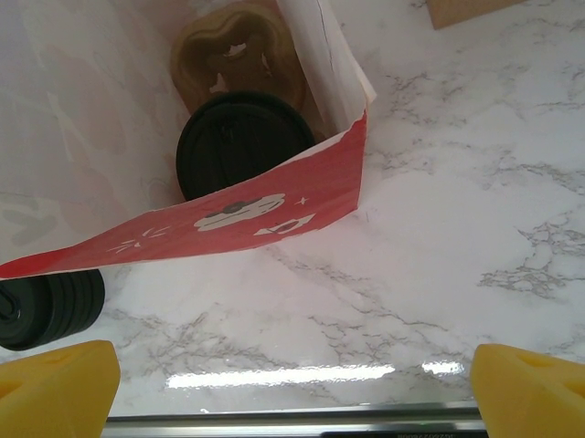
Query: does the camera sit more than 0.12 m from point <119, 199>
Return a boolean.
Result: true
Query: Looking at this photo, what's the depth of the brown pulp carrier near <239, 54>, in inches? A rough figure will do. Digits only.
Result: 13
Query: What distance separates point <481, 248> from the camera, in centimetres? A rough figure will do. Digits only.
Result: 31
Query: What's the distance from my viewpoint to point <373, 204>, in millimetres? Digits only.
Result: 331
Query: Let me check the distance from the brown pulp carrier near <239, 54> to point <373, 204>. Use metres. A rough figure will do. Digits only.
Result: 0.19
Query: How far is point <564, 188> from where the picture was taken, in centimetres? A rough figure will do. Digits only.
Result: 30
